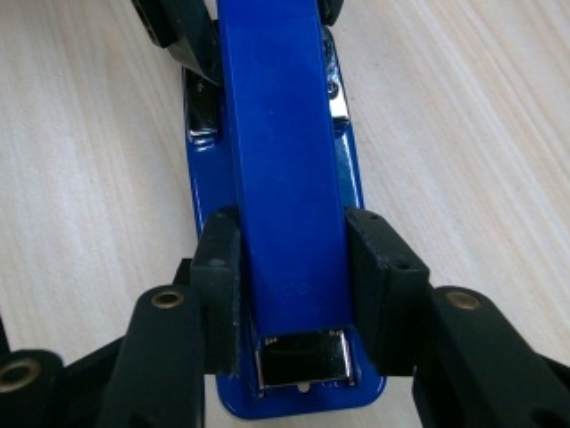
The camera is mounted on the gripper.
Ranking pixel <535, 300> and pixel <298, 259> by depth, the farther comes out as pixel <535, 300>.
Measured from the camera, pixel <556, 32> is 184 mm away.
Measured from the camera, the closer of pixel <278, 129> and pixel <45, 304> is pixel <278, 129>.
The distance from the camera to pixel <105, 243> is 139 mm.
Looking through the camera, pixel <437, 100> is about 169 mm away.
The 3D distance between pixel <45, 304> and pixel <535, 300> comes to 182 mm.
The Euclidean distance from pixel <556, 32> to pixel <298, 259> measures 181 mm.
